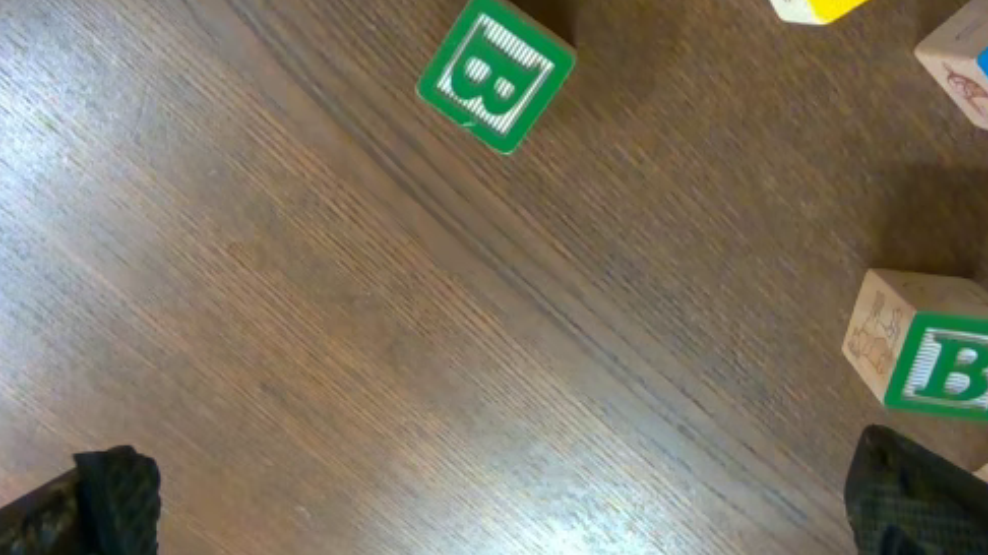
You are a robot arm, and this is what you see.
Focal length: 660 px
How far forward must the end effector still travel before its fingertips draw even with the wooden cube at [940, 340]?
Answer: 7.3 centimetres
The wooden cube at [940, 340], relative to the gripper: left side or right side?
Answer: right
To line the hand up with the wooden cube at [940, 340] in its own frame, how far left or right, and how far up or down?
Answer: 12.1 centimetres to the right; 2.5 centimetres down
